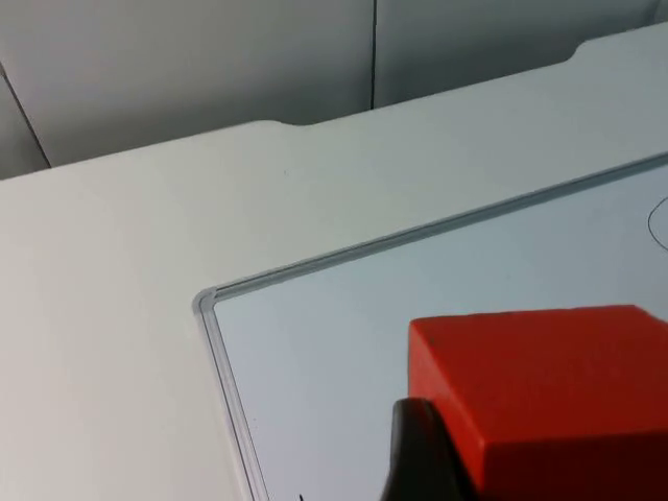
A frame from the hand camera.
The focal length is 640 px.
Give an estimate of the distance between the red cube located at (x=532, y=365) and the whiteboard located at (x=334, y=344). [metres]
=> Measured in 3D, the distance from the red cube located at (x=532, y=365) to the whiteboard located at (x=334, y=344) is 0.43 meters.
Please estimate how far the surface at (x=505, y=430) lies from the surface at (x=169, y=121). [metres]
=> Measured in 3D, the distance from the surface at (x=505, y=430) to the surface at (x=169, y=121) is 0.72 meters.
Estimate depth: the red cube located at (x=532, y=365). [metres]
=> The distance between the camera and the red cube located at (x=532, y=365) comes out to 0.11 meters.
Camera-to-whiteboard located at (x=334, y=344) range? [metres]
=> The whiteboard located at (x=334, y=344) is at a depth of 0.53 meters.
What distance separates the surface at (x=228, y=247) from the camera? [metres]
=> In camera coordinates, the surface at (x=228, y=247) has a depth of 0.61 meters.
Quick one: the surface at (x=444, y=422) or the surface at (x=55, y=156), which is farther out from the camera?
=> Checking the surface at (x=55, y=156) against the surface at (x=444, y=422), the farther from the camera turns out to be the surface at (x=55, y=156).
